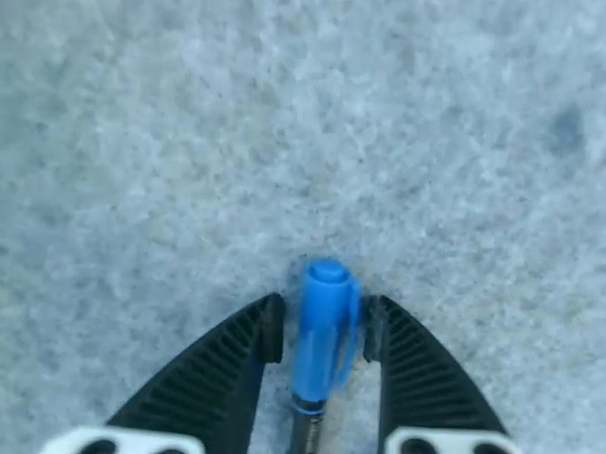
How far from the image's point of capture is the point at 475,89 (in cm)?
9.5

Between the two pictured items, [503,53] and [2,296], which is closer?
[503,53]

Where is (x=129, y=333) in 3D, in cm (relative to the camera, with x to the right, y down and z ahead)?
(-5.3, 3.0, 12.3)

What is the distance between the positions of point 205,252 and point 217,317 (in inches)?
0.82

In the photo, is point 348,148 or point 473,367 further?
point 473,367

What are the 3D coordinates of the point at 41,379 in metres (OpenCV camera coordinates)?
(-0.083, 0.047, 0.131)

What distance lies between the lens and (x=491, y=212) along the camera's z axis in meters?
0.107

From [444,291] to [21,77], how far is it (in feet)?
0.376

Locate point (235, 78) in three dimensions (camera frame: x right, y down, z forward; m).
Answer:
(-0.017, -0.033, 0.094)

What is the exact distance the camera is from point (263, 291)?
0.383 ft

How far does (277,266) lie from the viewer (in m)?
0.113

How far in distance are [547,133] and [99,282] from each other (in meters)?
0.119

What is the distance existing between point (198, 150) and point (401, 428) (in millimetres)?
74

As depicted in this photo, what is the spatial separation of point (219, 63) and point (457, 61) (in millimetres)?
52

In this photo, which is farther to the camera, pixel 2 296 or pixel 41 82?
pixel 2 296

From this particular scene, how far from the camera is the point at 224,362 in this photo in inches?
3.75

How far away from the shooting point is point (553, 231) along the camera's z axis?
4.30 inches

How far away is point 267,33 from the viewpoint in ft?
0.296

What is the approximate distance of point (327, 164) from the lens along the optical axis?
10.2cm

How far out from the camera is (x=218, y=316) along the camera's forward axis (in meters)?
0.120

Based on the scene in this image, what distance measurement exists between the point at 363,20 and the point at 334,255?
5.6 cm
